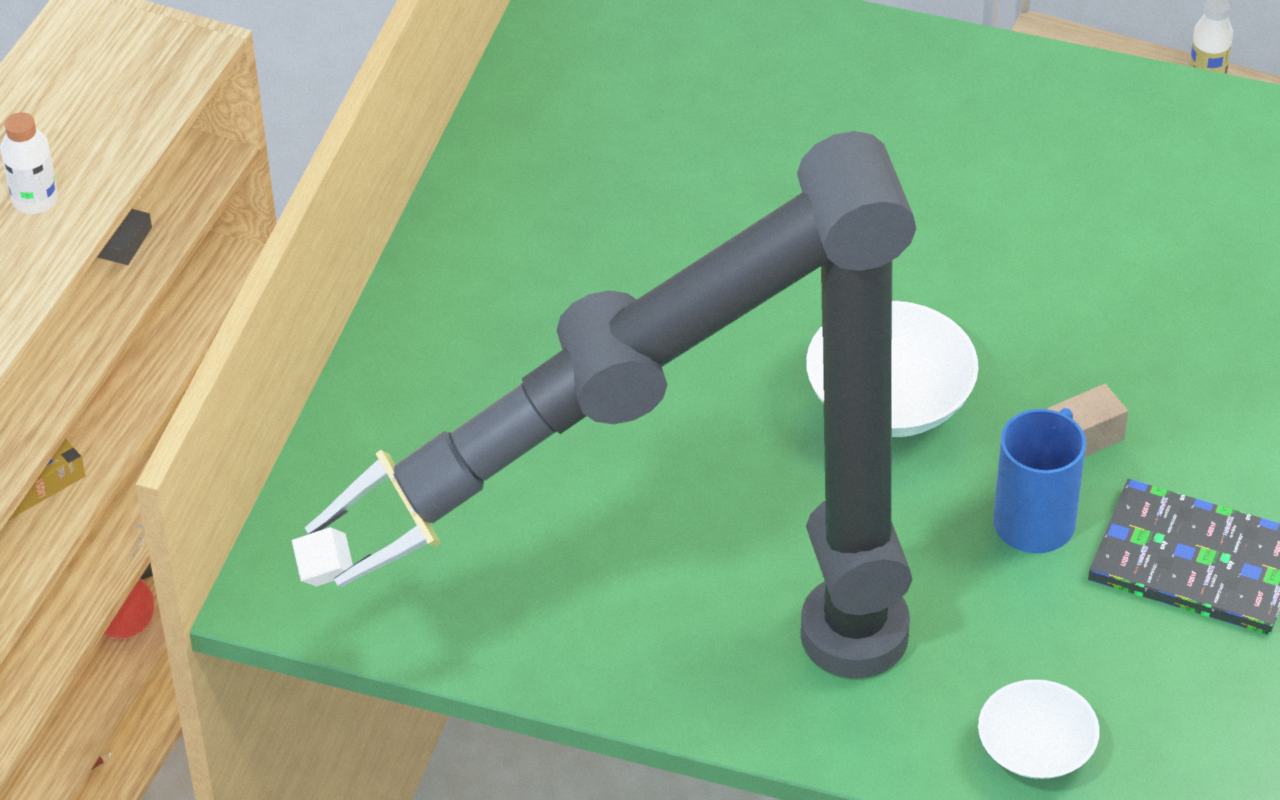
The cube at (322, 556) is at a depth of 2.87 meters.
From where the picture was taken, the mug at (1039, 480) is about 3.13 meters away.
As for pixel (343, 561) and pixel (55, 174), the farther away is pixel (55, 174).
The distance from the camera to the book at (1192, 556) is 3.19 meters.
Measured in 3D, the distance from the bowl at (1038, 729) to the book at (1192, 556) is 0.24 meters.
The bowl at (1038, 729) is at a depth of 3.07 meters.
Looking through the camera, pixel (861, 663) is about 3.10 meters away.
